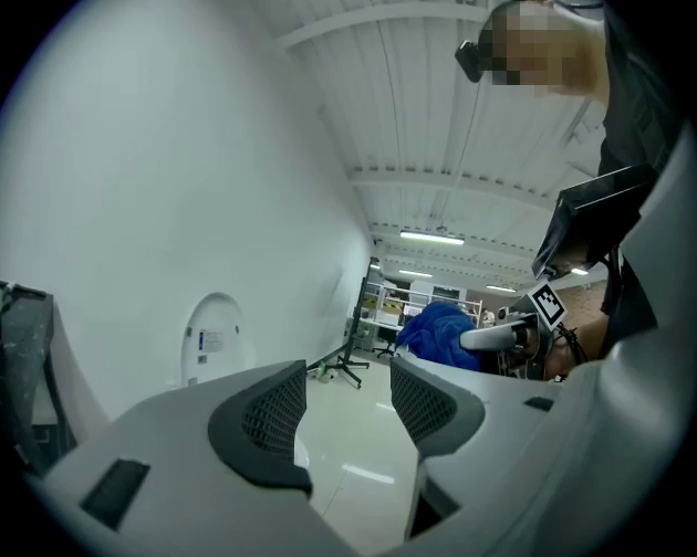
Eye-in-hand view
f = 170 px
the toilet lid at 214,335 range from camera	64.5 centimetres.
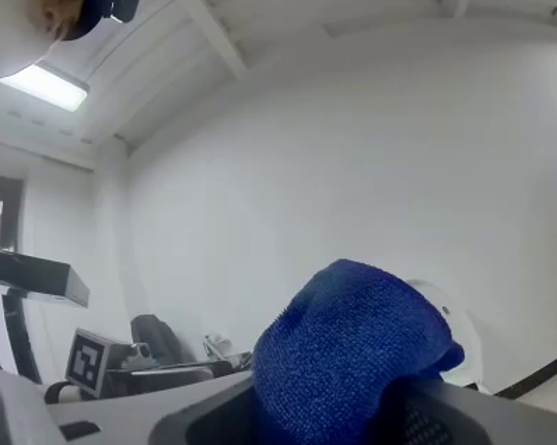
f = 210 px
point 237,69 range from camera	147.1 centimetres.
